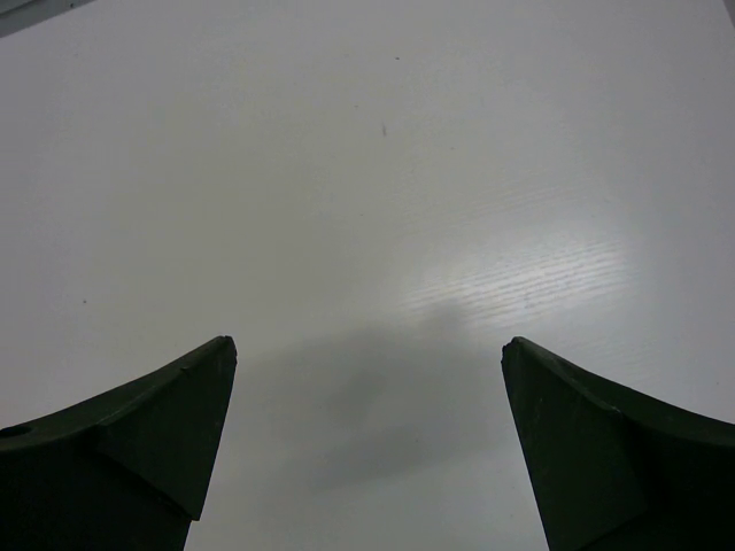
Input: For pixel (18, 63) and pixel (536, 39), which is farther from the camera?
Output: pixel (18, 63)
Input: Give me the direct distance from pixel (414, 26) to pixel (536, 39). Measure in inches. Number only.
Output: 3.9
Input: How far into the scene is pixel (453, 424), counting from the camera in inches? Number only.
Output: 13.3
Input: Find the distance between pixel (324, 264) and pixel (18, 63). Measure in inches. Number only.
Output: 14.4
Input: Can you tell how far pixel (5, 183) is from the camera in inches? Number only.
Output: 16.5
